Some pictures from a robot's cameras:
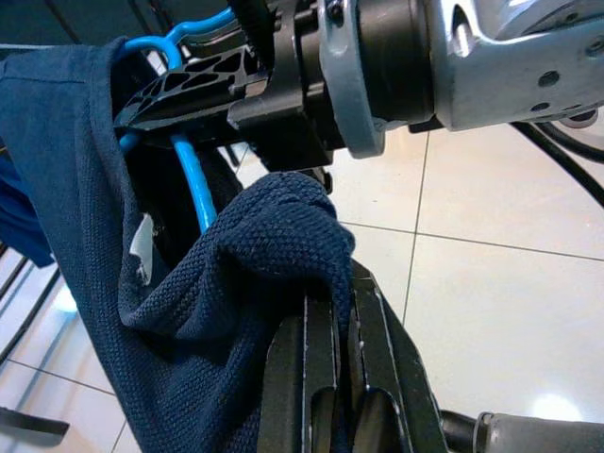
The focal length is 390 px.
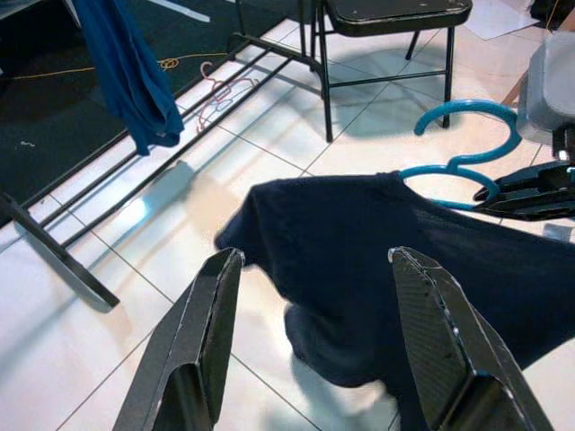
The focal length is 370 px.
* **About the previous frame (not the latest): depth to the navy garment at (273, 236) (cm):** 8
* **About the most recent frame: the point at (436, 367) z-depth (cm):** 8
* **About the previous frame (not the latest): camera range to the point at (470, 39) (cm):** 11
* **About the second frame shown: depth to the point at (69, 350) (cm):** 84
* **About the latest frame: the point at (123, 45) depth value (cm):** 73
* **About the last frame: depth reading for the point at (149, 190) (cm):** 109
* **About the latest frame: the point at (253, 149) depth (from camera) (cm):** 116
